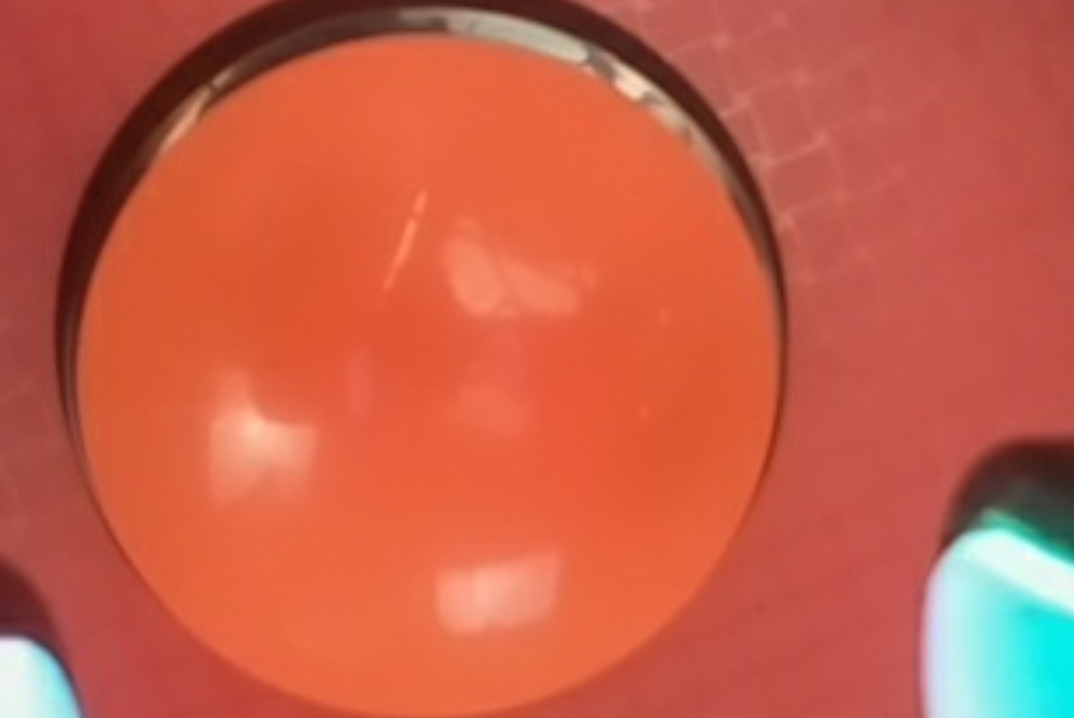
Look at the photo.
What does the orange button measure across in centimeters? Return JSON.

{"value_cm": 7.0}

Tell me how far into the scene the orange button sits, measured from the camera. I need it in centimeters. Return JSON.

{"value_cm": 11.2}

